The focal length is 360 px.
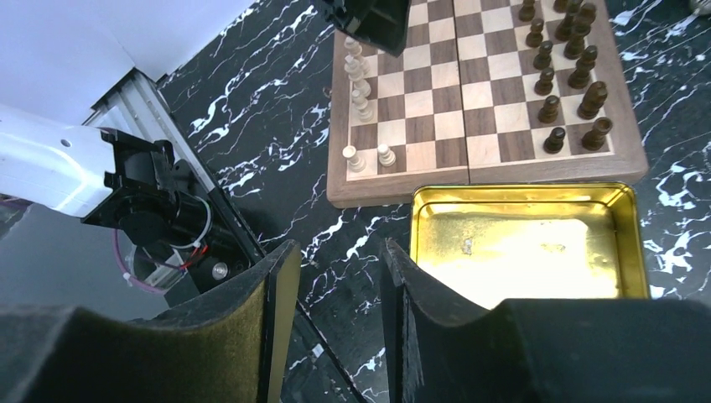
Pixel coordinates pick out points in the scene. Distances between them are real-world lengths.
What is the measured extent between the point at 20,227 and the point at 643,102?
825 millimetres

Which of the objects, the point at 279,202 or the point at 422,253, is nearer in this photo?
the point at 422,253

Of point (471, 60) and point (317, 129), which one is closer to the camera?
point (471, 60)

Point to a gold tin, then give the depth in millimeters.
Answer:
(528, 243), 325 millimeters

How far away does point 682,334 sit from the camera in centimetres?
3.2

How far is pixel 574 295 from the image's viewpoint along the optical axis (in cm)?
30.2

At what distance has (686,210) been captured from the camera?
0.989 feet

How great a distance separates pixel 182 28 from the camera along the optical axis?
583mm

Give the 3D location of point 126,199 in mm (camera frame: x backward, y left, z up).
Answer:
(-311, 199, 5)

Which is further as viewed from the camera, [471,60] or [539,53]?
[471,60]

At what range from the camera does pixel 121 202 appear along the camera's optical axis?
1.020 ft

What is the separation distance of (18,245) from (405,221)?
58.2 cm

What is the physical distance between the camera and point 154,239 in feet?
1.19

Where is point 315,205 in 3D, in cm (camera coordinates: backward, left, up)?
(-40.9, 4.5, 0.0)

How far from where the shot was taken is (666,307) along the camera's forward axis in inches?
1.31

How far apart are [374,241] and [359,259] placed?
2.4cm

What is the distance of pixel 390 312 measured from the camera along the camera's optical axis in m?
0.10

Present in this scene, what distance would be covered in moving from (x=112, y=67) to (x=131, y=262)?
0.32 meters
